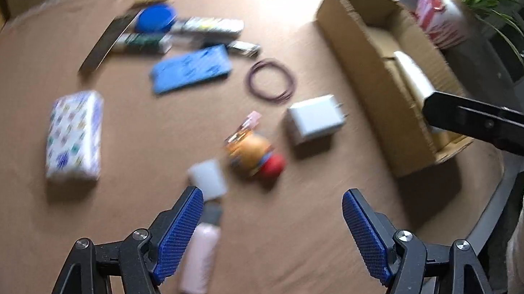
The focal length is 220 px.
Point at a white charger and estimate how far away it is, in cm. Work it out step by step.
Pixel: (315, 119)
Opposite edges: (285, 128), (340, 108)
Size in pixels = sqrt((340 - 285)**2 + (128 - 108)**2) = 59 px
True size ~ 5.8 cm
Distance from the camera = focal length * true size / size in pixels = 220 * 5.8 / 59 = 21.6 cm
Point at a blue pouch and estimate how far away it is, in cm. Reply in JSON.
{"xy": [190, 68], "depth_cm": 21.0}
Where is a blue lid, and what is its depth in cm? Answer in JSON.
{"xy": [155, 18], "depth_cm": 21.9}
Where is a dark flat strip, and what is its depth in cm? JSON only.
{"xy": [105, 45], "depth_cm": 18.7}
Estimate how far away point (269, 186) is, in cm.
18.8
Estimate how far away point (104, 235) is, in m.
0.130
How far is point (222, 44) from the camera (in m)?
0.233
